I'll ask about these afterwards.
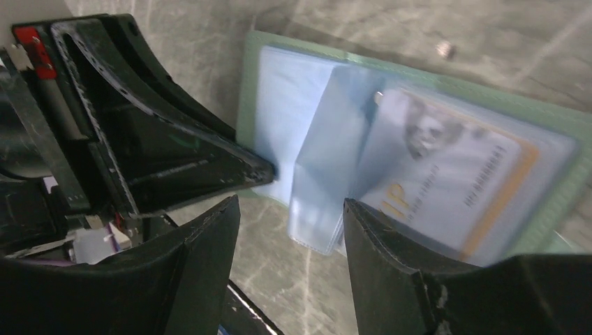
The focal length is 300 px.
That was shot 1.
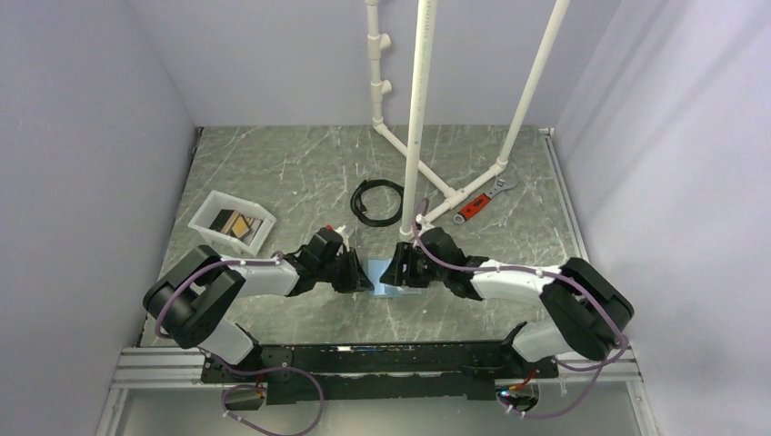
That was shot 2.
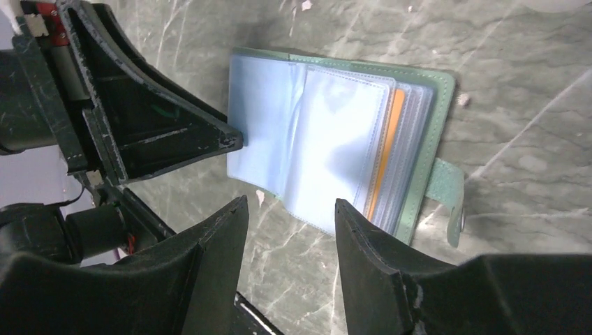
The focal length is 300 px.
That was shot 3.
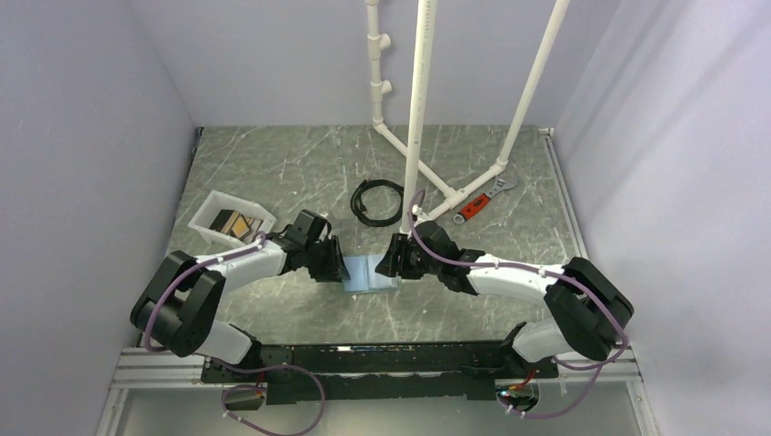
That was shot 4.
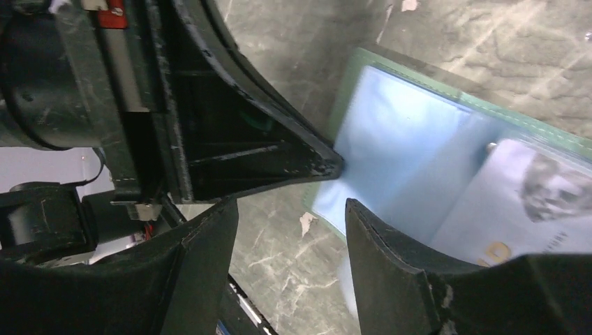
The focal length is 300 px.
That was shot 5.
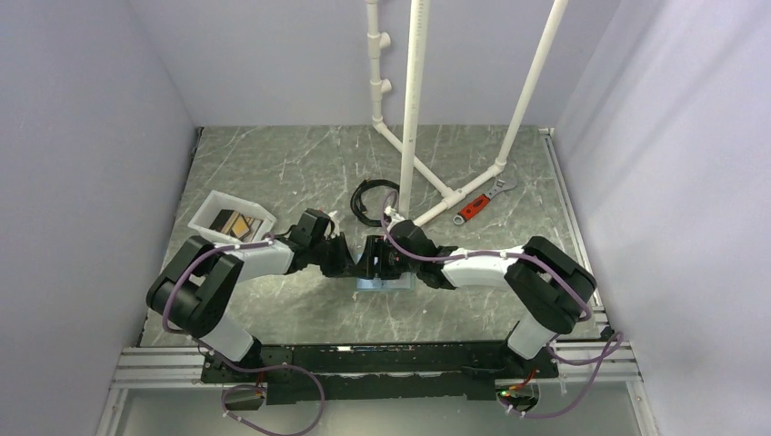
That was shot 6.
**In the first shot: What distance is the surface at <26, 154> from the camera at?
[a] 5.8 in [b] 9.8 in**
a

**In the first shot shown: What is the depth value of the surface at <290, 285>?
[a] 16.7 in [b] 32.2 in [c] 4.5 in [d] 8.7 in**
d

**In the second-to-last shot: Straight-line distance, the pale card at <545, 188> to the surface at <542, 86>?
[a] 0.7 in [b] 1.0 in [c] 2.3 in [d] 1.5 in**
d

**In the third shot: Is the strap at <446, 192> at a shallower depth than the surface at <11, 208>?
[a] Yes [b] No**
a

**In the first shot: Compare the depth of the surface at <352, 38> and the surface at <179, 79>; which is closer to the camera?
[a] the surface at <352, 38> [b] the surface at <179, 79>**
a

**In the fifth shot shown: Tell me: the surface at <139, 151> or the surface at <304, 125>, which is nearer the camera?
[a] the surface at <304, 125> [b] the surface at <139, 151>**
b

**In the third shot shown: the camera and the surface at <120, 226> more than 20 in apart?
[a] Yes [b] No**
b

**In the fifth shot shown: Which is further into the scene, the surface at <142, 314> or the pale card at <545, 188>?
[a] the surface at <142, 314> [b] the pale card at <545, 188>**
b

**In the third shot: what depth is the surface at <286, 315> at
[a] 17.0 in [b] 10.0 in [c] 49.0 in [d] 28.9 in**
b

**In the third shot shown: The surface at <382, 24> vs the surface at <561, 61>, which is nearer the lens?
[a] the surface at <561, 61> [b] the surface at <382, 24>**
a

